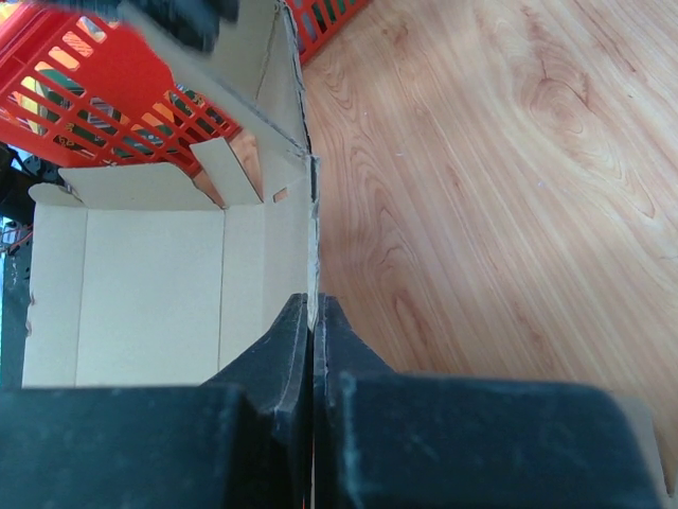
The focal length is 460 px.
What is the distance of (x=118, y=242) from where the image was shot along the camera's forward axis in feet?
1.38

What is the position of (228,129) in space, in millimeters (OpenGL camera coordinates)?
(-122, 137, -490)

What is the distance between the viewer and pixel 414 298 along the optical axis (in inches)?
15.23

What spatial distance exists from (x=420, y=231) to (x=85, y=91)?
12.13 inches

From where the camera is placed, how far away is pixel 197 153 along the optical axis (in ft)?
1.14

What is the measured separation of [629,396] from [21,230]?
684 mm

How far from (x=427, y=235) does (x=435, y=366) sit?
11.1 cm

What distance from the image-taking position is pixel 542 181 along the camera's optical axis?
1.255ft

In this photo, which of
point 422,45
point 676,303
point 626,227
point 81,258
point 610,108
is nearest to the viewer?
point 676,303

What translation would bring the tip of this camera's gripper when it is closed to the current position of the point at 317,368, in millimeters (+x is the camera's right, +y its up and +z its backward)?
(11, -5, 62)

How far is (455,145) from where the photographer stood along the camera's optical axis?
420mm

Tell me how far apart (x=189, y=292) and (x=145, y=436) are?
38.8 centimetres

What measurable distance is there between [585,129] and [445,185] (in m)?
0.12

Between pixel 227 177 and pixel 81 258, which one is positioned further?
pixel 81 258

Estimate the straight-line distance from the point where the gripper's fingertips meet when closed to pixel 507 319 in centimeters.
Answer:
25.6

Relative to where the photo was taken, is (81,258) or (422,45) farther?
(422,45)

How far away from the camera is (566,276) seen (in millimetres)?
353

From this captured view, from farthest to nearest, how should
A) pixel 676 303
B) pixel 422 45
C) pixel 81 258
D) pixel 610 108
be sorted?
1. pixel 422 45
2. pixel 81 258
3. pixel 610 108
4. pixel 676 303

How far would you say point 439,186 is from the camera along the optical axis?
16.25 inches

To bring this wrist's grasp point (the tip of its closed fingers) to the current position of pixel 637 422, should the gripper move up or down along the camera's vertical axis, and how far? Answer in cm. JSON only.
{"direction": "down", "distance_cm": 8.7}

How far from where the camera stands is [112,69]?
14.19 inches

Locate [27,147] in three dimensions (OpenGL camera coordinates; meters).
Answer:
(-0.261, 0.089, -0.361)

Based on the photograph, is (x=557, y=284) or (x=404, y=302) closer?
(x=557, y=284)

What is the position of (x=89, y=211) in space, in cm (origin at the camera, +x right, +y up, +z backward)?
(-24.7, 4.2, -43.2)

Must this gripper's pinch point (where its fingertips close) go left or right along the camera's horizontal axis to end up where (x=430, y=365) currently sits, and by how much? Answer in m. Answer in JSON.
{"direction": "right", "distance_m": 0.087}

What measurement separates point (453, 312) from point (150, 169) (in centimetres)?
27.8

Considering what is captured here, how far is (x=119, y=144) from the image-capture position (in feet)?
1.39
